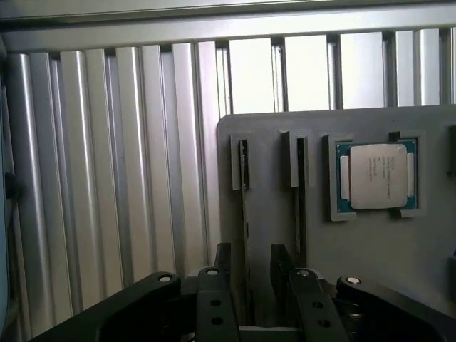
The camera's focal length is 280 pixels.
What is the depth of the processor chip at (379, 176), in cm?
18.4
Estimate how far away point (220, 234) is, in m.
0.204
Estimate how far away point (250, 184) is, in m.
0.175
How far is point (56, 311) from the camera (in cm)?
20.9
